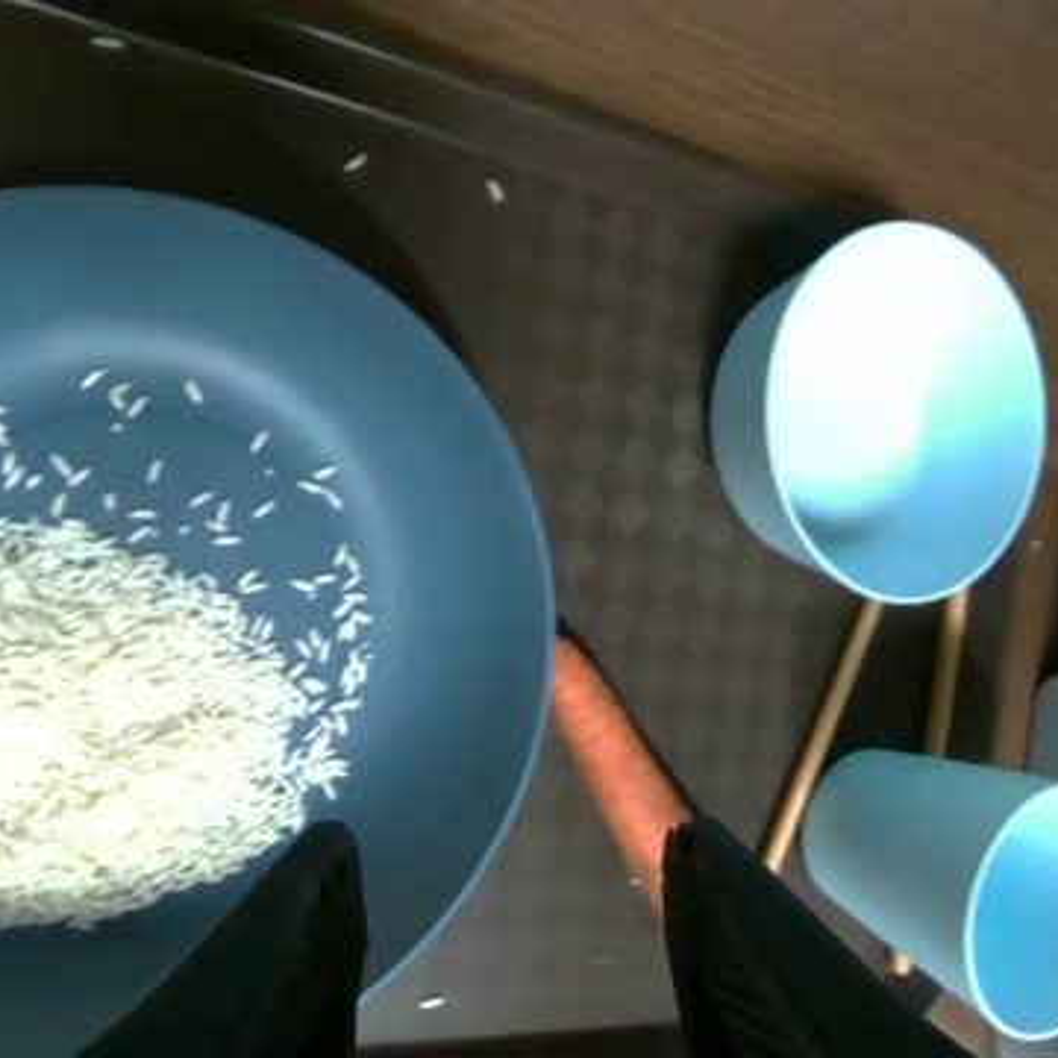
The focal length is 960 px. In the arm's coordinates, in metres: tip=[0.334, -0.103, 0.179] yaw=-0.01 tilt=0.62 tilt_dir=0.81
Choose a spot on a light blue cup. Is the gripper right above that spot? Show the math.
Light blue cup: pixel (974, 856)
Where the gripper would land: (222, 643)
Gap right in the image: about 0.194 m
Gap up in the image: about -0.060 m
Image right, in the arm's axes = (cos(yaw), sin(yaw)) = (cos(-0.01), sin(-0.01)) = (1.000, -0.010)
Image up, in the arm's axes = (-sin(yaw), cos(yaw)) = (0.010, 1.000)
Move = gap right * image right + gap up * image up = 0.194 * (1.000, -0.010) + (-0.060) * (0.010, 1.000) = (0.193, -0.062) m
Goal = tip + move = (0.334, -0.103) + (0.193, -0.062) = (0.527, -0.165) m
Distance to move = sqrt(0.193^2 + (-0.062)^2) = 0.203 m
Lined up (within 0.02 m)? 0.203 >= 0.02, so no
